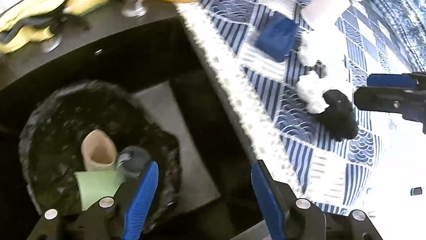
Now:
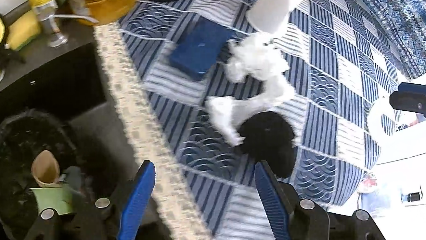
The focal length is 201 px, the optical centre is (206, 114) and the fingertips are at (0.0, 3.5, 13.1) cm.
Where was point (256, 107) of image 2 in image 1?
[326, 86]
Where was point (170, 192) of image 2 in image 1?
[271, 154]
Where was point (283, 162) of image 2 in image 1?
[349, 130]
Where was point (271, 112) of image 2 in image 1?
[337, 90]
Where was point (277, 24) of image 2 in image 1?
[327, 23]
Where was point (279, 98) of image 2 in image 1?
[341, 79]
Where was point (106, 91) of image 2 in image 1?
[203, 63]
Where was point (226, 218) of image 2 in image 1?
[311, 176]
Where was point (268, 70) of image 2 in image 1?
[330, 58]
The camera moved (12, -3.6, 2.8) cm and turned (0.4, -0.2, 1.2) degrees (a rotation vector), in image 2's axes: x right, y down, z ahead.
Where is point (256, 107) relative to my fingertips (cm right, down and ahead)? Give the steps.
Match in image 1: (326, 86)
Lens distortion: too large to triangulate
Depth ≈ 22.7 cm
Right of the camera ≈ 5.8 cm
Down from the camera ≈ -0.7 cm
Offset = (right, down, depth) - fingertips = (5.8, -0.7, 22.7) - (0.0, 3.5, 13.1) = (5.8, -4.2, 9.6) cm
Would closing now pinch that exact spot? no
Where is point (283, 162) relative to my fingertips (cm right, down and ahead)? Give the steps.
Match in image 1: (349, 130)
Lens distortion: too large to triangulate
Depth ≈ 20.1 cm
Right of the camera ≈ 8.4 cm
Down from the camera ≈ 5.2 cm
Offset = (right, down, depth) - fingertips = (8.4, 5.2, 20.1) - (0.0, 3.5, 13.1) = (8.4, 1.7, 7.0) cm
Would closing now pinch that exact spot? no
